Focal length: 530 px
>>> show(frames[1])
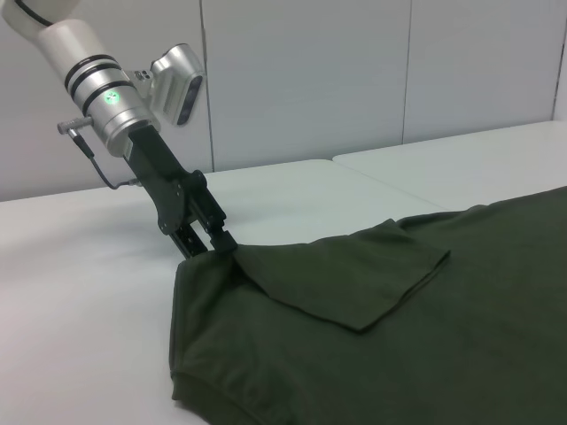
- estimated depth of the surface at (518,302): 479 millimetres.
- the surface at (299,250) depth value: 580 millimetres.
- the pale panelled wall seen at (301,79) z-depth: 967 millimetres.
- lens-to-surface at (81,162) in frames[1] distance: 855 millimetres.
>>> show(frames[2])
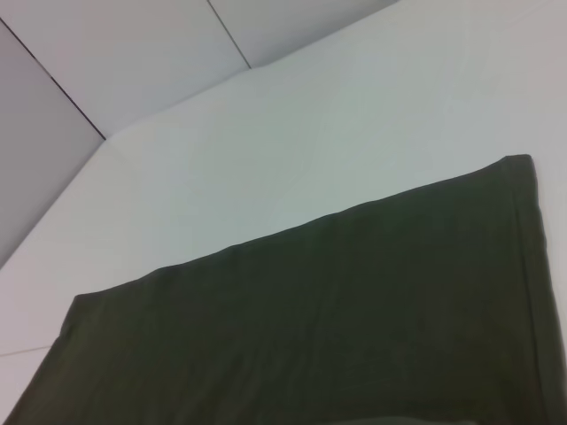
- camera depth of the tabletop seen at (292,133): 704 millimetres.
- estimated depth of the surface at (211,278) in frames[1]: 516 millimetres.
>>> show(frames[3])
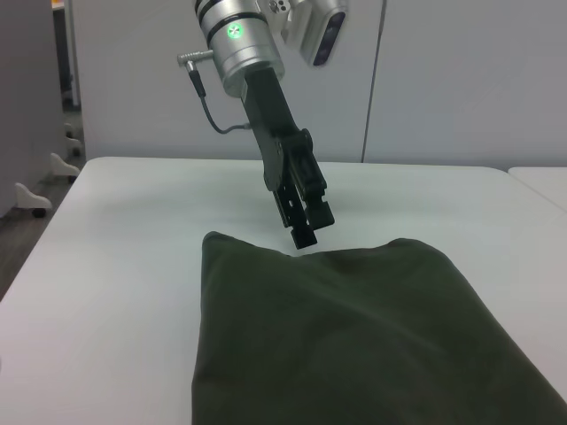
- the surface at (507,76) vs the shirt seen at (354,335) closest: The shirt seen at (354,335).
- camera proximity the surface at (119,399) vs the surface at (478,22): The surface at (119,399).
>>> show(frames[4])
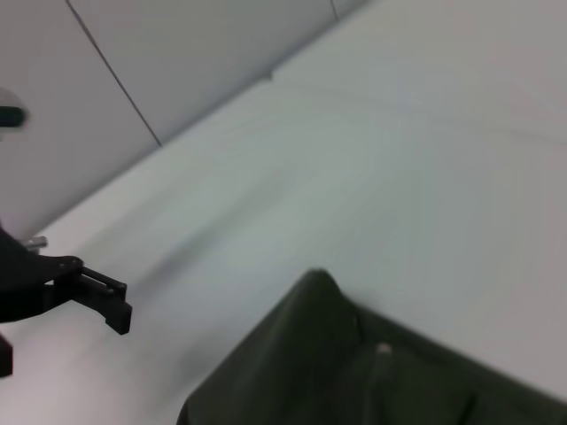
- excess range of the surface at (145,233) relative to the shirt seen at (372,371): 289 millimetres.
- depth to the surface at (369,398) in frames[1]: 361 millimetres.
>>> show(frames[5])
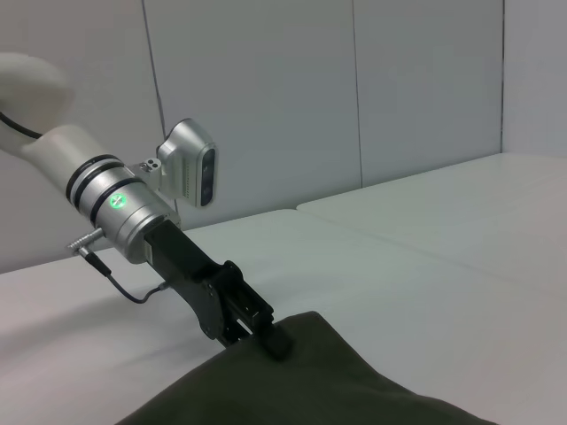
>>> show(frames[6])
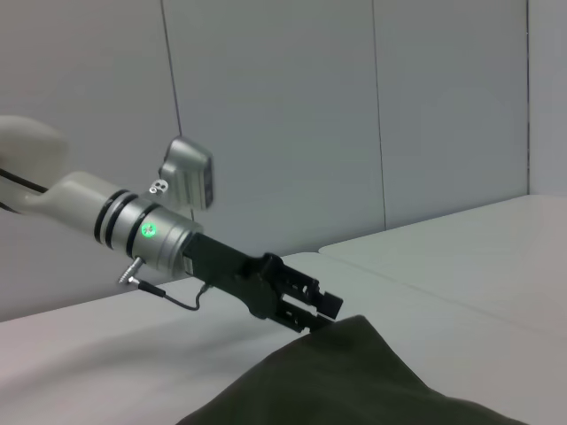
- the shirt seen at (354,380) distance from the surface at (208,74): 591 millimetres.
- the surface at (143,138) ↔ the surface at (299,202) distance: 302 millimetres.
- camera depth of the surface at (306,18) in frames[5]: 957 millimetres.
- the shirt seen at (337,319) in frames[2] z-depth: 399 millimetres.
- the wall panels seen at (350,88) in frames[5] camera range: 1036 millimetres.
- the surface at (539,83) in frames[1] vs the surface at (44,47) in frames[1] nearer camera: The surface at (44,47) in frames[1].
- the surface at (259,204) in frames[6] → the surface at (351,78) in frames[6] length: 292 millimetres.
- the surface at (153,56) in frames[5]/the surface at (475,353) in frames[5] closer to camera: The surface at (475,353) in frames[5].
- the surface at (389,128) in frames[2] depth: 575 millimetres.
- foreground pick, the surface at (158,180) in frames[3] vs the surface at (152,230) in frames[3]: The surface at (152,230) in frames[3].
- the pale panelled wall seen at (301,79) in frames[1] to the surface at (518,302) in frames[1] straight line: 610 millimetres.
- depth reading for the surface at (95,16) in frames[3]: 673 millimetres.
